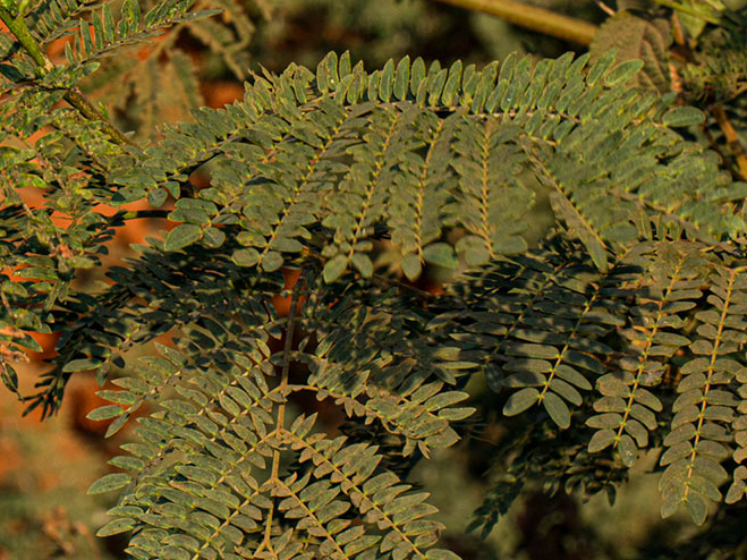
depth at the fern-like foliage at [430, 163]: 33.8 centimetres
